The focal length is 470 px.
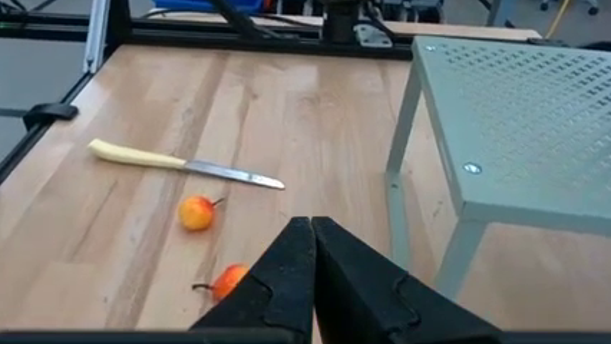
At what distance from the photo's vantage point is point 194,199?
1.346ft

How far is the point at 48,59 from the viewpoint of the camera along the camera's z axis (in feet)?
8.102

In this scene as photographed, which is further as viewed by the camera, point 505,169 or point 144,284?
point 144,284

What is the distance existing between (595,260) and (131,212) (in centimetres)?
42.2

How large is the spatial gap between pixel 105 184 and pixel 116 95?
7.59 inches

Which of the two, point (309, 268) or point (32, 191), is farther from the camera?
point (32, 191)

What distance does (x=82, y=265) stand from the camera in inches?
14.52

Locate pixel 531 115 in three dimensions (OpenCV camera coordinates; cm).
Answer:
(14.8, -3.8, 31.8)

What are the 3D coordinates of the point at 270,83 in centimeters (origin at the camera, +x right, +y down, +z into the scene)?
(-5.2, -12.7, 65.9)

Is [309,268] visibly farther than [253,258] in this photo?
No

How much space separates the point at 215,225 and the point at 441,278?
21.9 centimetres

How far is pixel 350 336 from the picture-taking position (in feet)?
0.242

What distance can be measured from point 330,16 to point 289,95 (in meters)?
0.175

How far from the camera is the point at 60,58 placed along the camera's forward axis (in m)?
2.501

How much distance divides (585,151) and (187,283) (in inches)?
11.42

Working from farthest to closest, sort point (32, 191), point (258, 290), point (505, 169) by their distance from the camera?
point (32, 191) > point (505, 169) > point (258, 290)

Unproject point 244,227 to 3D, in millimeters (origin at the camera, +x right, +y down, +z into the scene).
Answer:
(-57, 51, 425)

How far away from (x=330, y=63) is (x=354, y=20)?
0.260 ft

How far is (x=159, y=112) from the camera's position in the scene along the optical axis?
570mm

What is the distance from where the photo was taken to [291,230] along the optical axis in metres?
0.097

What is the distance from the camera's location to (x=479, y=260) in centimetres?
42.0

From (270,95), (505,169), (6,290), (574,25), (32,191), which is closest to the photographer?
(505,169)

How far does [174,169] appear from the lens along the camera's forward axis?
0.480m
